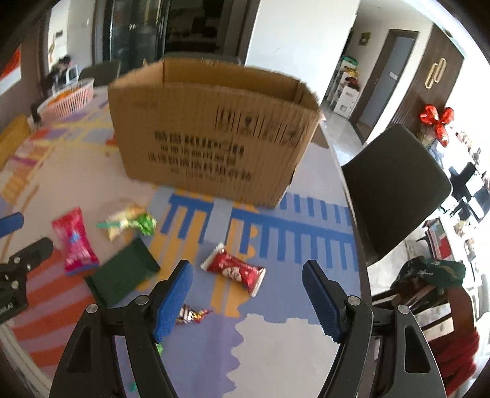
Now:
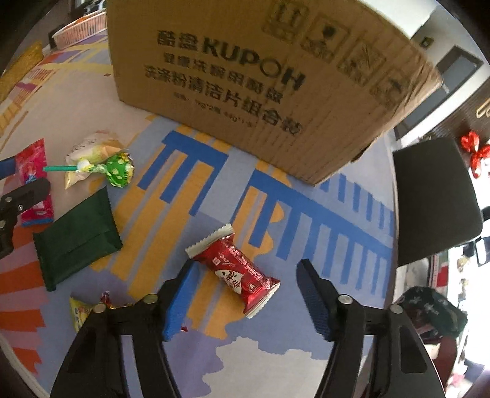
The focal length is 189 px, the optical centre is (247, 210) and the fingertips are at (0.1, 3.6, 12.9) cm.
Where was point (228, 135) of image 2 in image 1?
[210, 190]
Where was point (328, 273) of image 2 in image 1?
[299, 261]
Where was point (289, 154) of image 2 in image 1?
[250, 192]
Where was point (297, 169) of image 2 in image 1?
[259, 200]
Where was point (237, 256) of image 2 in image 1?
[232, 259]
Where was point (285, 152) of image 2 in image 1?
[247, 192]
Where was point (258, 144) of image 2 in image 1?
[230, 191]
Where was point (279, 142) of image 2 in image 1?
[242, 187]
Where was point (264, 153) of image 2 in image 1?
[235, 195]
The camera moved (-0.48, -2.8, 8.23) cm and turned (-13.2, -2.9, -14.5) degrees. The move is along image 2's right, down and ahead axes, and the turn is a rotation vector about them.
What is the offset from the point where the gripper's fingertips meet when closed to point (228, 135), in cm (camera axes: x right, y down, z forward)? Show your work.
Same point in image 1: (210, 190)
Lens distortion: small
Without the rotation = (210, 190) rotated by (13.2, 2.9, 14.5) degrees = (230, 137)
Parallax in x = 230 - 228 = 2 px, too small to triangulate
Depth by eye ~ 15.0 cm
Right of the camera ~ -1.6 cm
Down from the camera ~ -6.3 cm
From the fingertips = (right, down, depth) - fingertips = (-1.6, -6.3, 15.0) - (0.1, 3.6, 12.9) = (-1.7, -9.9, 2.1) cm
Between the fingers? no
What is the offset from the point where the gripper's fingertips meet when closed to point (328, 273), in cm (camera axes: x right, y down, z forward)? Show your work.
Same point in image 1: (299, 261)
Lens distortion: large, but it mostly cancels out here
Without the rotation = (299, 261) rotated by (13.2, 2.9, 14.5) degrees = (298, 229)
Parallax in y = 229 - 273 = -44 px
Pixels from centre = 229 - 210 = 19 px
Depth = (focal length * move down - pixels from centre * move ahead) / parallax = (189 * (-2.8) - 19 * 8.23) / (-44) = (-529.2 - 156.37) / (-44) = -685.57 / (-44) = 15.6 cm
Right of the camera ~ 7.4 cm
Down from the camera ~ 5.7 cm
From the fingertips = (right, down, depth) - fingertips = (7.4, 5.7, 15.6) - (0.1, 3.6, 12.9) = (7.3, 2.1, 2.7) cm
Between the fingers? no
